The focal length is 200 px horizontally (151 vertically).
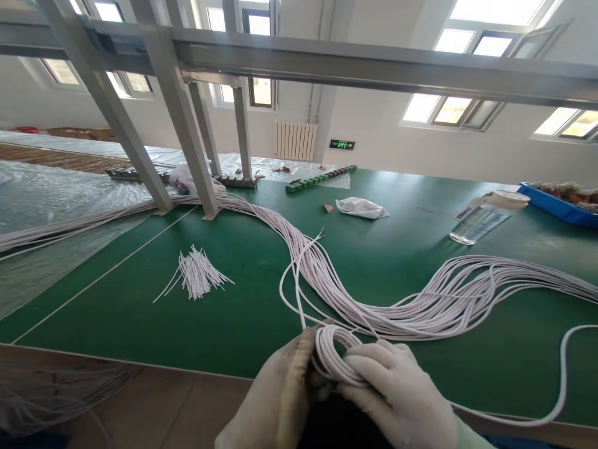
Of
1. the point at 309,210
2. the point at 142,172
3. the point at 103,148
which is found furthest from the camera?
the point at 103,148

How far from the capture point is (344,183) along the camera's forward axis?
914 mm

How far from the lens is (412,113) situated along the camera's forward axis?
2.583 m

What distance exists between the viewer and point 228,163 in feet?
3.342

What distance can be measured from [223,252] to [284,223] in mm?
183

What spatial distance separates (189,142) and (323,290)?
1.605 feet

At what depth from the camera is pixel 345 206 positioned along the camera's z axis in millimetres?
655

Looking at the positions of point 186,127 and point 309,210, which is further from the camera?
point 309,210

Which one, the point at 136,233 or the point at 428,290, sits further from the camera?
the point at 136,233

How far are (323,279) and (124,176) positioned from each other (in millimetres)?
912

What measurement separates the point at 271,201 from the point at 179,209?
30.4 centimetres

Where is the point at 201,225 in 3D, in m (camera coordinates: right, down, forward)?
(-0.277, 0.003, 0.568)

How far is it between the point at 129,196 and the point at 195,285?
540mm

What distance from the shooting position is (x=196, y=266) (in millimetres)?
425

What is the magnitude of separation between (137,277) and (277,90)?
2.803 metres

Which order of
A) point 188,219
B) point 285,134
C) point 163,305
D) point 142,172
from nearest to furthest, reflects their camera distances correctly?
point 163,305 → point 142,172 → point 188,219 → point 285,134

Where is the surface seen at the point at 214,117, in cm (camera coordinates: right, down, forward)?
(-109.9, -183.8, 258.2)

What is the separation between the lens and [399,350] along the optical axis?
236mm

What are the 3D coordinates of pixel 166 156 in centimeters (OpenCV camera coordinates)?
(-71.0, -48.7, 107.6)

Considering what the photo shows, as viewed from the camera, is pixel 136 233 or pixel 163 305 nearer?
pixel 163 305

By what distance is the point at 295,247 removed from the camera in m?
0.482

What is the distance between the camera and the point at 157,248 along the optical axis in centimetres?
47.0

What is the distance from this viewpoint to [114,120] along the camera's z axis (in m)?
0.407
